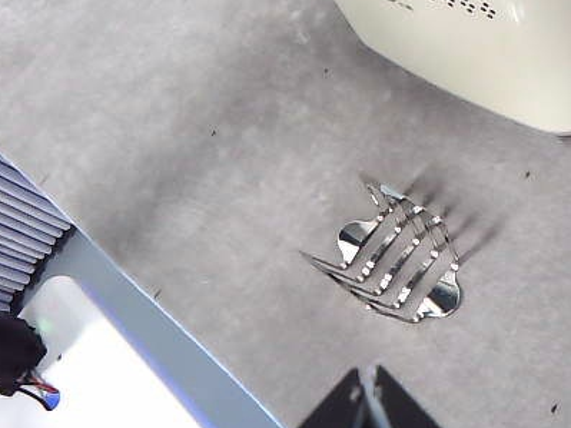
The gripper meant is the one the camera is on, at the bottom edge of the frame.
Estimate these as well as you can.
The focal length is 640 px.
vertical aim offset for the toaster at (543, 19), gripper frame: Up 0.07m.
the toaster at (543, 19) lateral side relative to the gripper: Right.
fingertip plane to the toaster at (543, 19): 0.25m.
